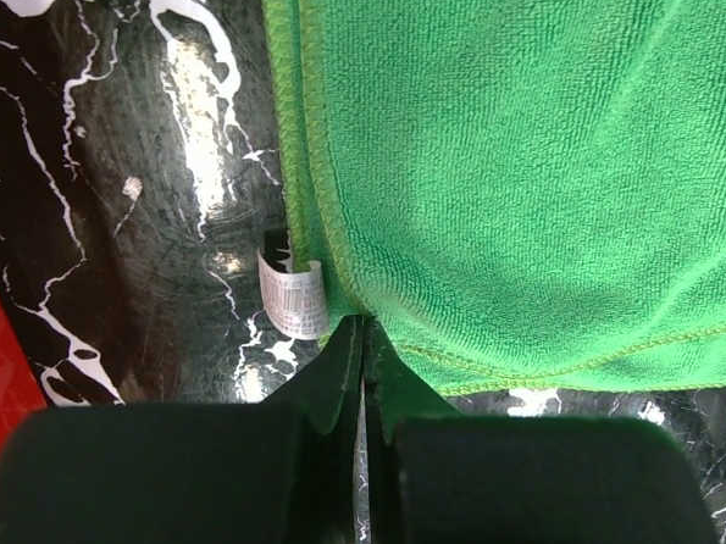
farther item, point column 615, row 198 vs point column 430, row 373:
Point column 430, row 373
sensor-to-point column 200, row 112 distance:
12.4 centimeters
point column 227, row 217–point column 182, row 227 distance:
1.4 centimeters
depth of point column 704, row 367:
17.5 centimeters
